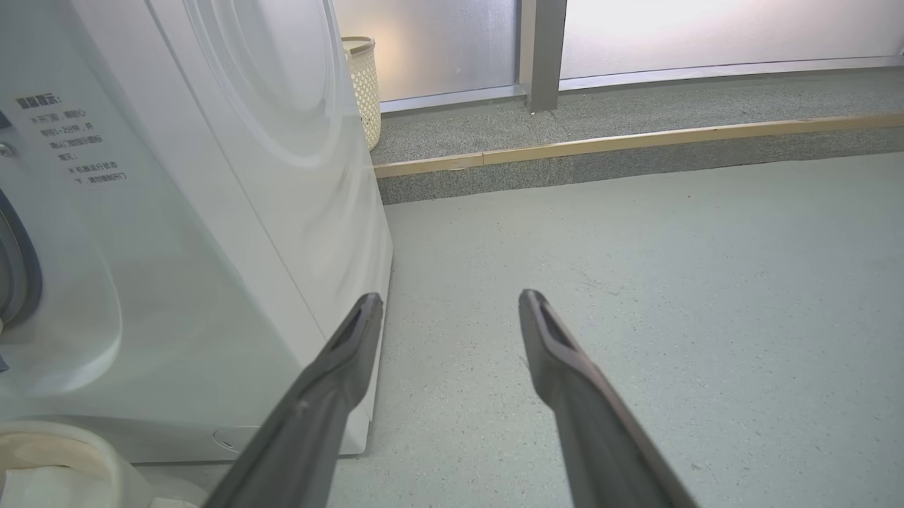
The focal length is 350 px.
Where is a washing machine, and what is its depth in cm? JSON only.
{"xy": [195, 244], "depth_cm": 21.6}
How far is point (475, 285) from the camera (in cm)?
72.5
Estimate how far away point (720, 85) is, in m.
1.127
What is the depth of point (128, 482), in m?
0.306
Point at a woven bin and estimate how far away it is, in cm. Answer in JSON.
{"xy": [359, 44], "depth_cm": 78.5}
